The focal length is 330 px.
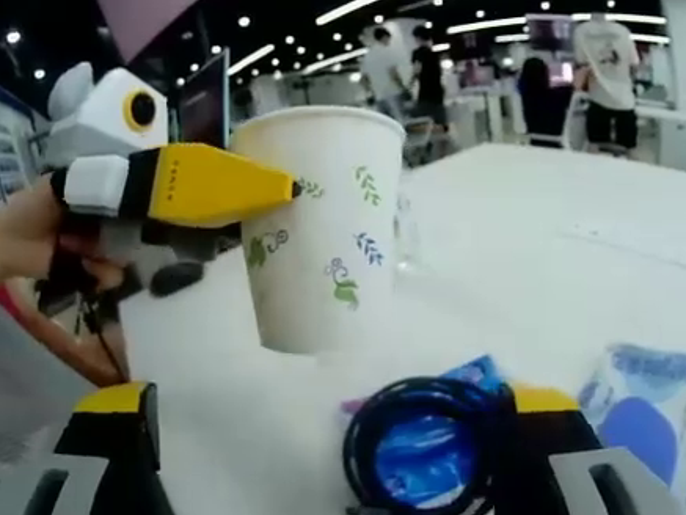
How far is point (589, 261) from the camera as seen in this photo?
344 mm

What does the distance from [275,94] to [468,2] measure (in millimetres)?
3375

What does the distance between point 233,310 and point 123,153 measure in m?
0.286

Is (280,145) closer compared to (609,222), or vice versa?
(280,145)

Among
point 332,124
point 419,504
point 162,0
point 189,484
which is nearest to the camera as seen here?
point 332,124

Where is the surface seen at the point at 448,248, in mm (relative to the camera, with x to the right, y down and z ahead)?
(147, -11, 450)

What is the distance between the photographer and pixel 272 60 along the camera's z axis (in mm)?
4270

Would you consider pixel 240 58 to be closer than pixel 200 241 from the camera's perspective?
No

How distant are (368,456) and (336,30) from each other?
17.297 ft

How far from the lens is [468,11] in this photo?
12.396 ft

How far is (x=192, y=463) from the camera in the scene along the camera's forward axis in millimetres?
208

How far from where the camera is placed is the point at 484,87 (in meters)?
2.897

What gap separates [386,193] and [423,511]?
0.168 metres

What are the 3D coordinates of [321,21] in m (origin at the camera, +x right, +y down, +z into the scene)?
(-0.280, -3.510, 4.040)

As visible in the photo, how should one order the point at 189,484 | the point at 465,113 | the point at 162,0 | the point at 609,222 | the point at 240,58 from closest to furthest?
the point at 189,484 < the point at 609,222 < the point at 162,0 < the point at 465,113 < the point at 240,58

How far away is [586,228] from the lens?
415mm

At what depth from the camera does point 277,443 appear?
0.225 metres

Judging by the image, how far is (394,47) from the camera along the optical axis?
3.203 meters

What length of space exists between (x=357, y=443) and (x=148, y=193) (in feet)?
0.564

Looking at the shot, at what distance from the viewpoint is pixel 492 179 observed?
69.0cm

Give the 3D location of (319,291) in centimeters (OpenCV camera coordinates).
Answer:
(-0.8, 1.1, 11.0)

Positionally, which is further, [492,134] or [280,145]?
[492,134]

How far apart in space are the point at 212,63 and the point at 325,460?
727 mm
